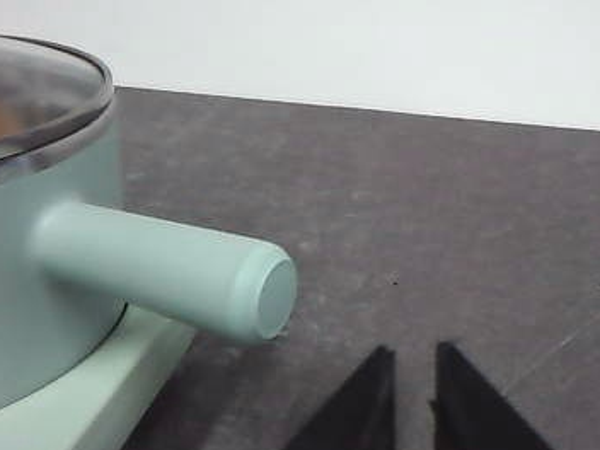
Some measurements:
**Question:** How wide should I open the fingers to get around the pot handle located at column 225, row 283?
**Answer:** 28 mm

